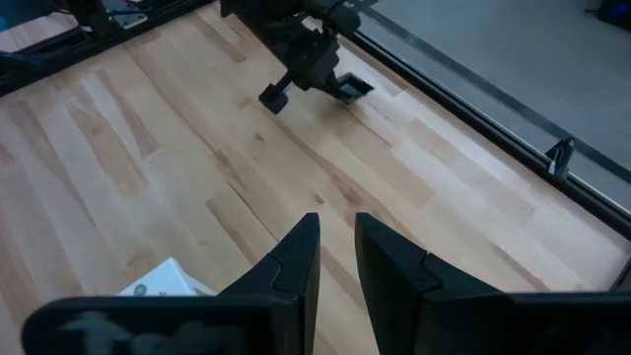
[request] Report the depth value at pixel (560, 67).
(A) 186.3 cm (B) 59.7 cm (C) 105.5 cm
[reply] A
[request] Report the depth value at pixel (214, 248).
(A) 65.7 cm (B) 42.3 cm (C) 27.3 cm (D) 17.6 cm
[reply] B
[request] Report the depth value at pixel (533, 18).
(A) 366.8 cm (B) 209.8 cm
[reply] B
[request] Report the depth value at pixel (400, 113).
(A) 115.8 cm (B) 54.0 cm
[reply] B
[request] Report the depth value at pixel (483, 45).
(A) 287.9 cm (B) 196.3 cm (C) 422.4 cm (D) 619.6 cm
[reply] B
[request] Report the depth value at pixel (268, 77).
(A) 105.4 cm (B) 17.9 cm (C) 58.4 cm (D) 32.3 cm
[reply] C
